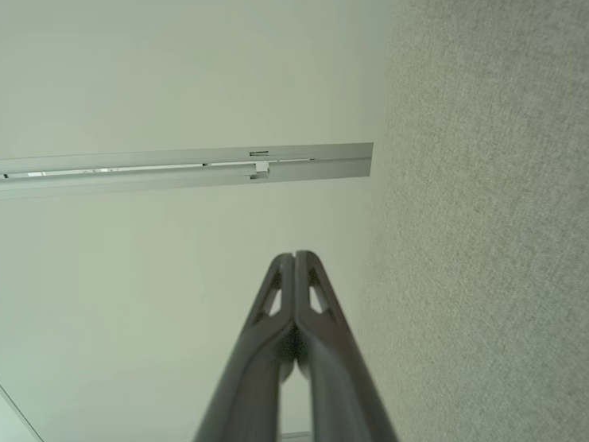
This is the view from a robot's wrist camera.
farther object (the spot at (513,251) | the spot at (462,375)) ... the spot at (462,375)
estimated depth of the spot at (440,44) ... 0.247 m
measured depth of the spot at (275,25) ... 0.632 m
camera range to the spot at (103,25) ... 0.613 m
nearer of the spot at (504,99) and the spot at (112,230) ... the spot at (504,99)
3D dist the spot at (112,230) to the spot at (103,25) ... 0.394 m
